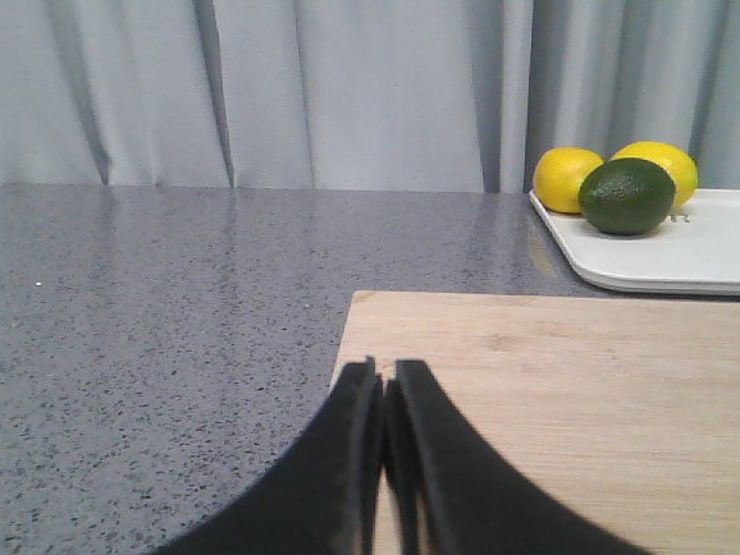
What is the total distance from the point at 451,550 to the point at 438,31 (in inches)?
24.92

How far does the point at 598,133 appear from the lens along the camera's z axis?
0.696 meters

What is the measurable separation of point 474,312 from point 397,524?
25.4 centimetres

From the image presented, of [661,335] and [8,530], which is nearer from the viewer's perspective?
[8,530]

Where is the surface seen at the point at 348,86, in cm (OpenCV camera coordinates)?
(-2.2, -20.1, 65.3)

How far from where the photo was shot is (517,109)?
65.7 centimetres

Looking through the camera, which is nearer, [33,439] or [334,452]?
[334,452]

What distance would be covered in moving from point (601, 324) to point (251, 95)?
1.481ft

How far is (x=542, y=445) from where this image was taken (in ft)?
0.803

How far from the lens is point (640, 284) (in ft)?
1.359

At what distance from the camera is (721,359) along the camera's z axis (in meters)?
0.307

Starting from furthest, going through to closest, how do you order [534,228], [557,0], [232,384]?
1. [557,0]
2. [534,228]
3. [232,384]

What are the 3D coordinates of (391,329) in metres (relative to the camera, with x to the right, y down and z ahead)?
(0.011, 0.028, 0.335)

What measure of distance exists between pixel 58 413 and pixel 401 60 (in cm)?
48.3

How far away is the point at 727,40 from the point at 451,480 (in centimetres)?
73.6

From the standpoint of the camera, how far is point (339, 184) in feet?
2.281

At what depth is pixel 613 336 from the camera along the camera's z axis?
330mm

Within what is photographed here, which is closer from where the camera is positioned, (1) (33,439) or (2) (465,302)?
(1) (33,439)

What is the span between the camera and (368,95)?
2.153 feet

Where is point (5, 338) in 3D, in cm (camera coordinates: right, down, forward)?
(-20.5, 3.4, 36.2)

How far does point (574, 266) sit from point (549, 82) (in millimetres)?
301

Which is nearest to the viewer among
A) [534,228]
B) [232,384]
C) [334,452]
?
[334,452]

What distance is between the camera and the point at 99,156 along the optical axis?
69.2 cm
